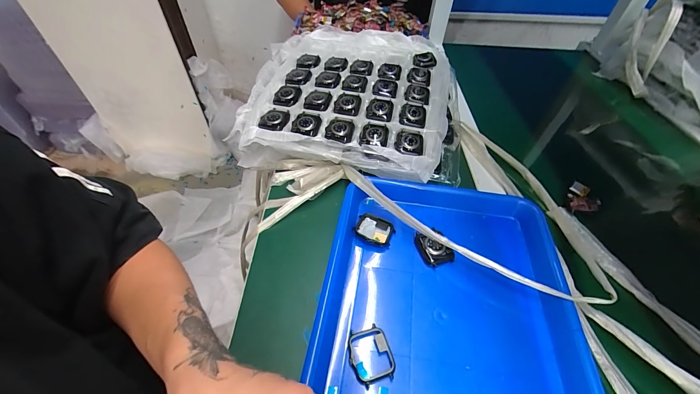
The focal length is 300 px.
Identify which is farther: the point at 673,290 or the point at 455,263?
the point at 673,290

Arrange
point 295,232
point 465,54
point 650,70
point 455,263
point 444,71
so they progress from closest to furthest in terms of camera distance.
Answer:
point 455,263, point 295,232, point 444,71, point 650,70, point 465,54

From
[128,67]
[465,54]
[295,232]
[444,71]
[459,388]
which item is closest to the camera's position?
[459,388]

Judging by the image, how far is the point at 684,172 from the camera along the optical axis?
0.57 meters

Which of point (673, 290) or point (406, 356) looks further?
point (673, 290)

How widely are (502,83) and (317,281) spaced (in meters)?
0.86

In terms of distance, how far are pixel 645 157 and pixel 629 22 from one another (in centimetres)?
30.9

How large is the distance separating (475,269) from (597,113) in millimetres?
625

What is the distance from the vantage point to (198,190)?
1339 mm

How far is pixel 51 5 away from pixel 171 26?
0.35 metres

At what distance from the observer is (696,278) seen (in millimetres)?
526

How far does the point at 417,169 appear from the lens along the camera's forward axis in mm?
381

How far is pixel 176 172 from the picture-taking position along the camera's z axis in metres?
1.39

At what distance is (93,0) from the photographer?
95.2cm

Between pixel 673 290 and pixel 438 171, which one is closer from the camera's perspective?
pixel 438 171

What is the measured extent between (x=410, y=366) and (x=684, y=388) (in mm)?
242

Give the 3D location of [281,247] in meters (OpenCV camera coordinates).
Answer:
(-0.087, 0.064, 0.371)

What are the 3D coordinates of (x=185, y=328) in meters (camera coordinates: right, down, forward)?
(-0.119, 0.095, 0.214)

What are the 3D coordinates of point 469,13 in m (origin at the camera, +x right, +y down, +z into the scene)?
(0.462, -0.710, 1.148)

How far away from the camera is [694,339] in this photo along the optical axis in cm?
30.0

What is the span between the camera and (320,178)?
0.41 meters

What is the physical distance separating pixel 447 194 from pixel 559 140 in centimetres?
69.5

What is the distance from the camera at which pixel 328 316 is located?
0.30m
